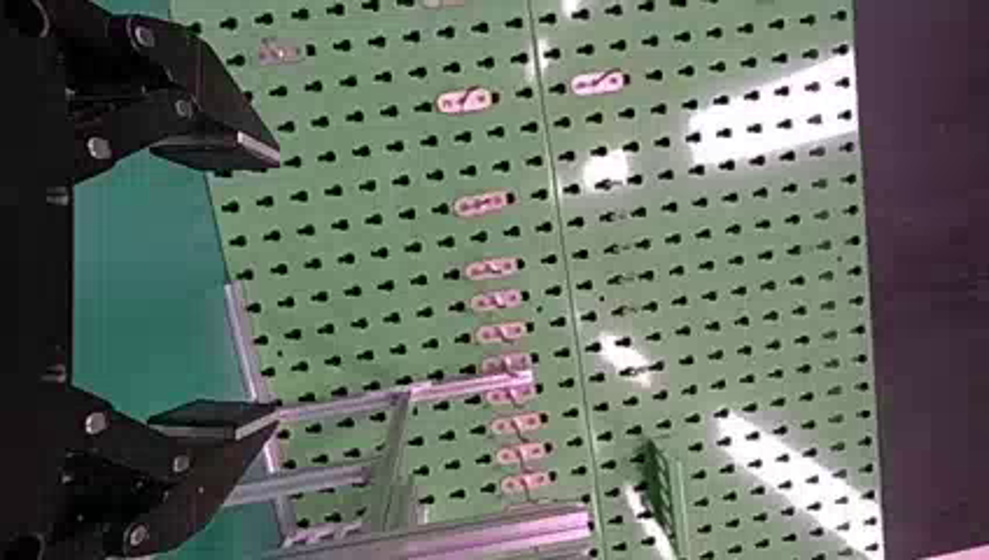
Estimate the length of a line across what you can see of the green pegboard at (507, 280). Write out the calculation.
Real size ≈ 98.8 cm
Edges: (243, 280), (866, 280)
Size in the image = 866 - 243 = 623 px
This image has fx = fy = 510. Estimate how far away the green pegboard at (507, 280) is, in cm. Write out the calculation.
Distance from the camera = focal length × real size / size in the image = 510 × 98.8 / 623 = 80.9 cm
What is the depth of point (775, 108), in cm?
77.4
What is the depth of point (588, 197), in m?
0.765
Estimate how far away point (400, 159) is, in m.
0.736
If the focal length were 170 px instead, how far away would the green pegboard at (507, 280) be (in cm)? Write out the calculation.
Distance from the camera = focal length × real size / size in the image = 170 × 98.8 / 623 = 27.0 cm
